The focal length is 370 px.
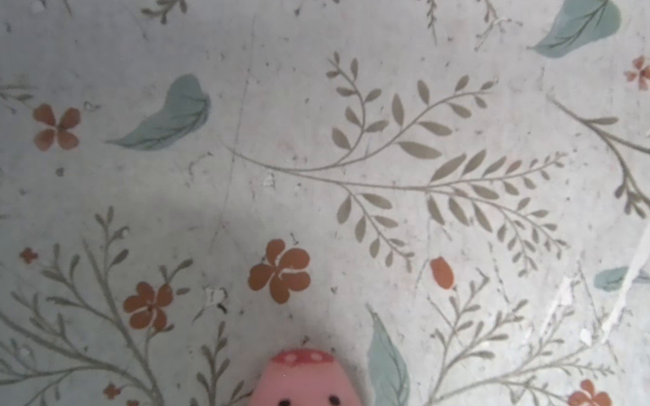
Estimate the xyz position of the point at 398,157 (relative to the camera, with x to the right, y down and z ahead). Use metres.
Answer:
(0.022, -0.012, 0.112)

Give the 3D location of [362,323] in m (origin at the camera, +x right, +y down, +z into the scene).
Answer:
(0.010, 0.033, 0.105)

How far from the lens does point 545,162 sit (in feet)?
0.40

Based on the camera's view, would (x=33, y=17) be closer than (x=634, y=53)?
Yes

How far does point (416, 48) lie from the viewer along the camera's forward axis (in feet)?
0.38

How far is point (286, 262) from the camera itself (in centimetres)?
10.3

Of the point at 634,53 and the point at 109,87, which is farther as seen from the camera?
the point at 634,53

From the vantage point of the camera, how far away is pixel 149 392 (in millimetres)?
92

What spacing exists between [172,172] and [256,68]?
36mm

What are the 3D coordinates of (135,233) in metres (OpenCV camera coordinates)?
(-0.051, 0.008, 0.097)

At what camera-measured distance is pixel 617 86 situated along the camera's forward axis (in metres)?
0.13

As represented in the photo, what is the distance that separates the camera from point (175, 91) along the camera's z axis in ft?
0.34

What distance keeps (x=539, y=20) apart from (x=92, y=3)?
0.432 feet

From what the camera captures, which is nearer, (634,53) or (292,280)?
(292,280)

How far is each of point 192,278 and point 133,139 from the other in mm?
38

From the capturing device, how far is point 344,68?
0.11 m

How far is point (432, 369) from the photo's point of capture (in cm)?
10.7

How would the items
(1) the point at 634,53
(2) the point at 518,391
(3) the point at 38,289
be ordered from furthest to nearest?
(1) the point at 634,53
(2) the point at 518,391
(3) the point at 38,289

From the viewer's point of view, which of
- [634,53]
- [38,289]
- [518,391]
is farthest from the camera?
[634,53]

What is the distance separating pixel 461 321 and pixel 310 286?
47 millimetres

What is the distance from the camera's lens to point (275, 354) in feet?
0.33

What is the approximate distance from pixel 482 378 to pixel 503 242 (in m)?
0.04
